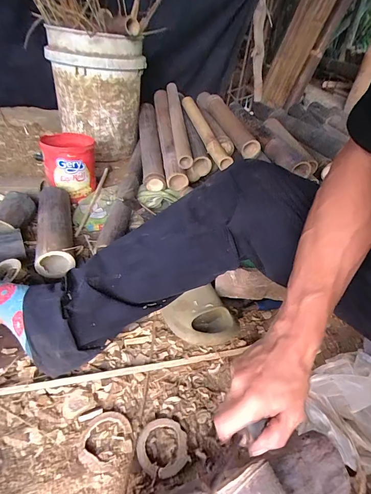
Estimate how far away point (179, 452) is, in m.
0.401
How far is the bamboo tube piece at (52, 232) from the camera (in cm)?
69.9
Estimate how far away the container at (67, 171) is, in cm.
85.3
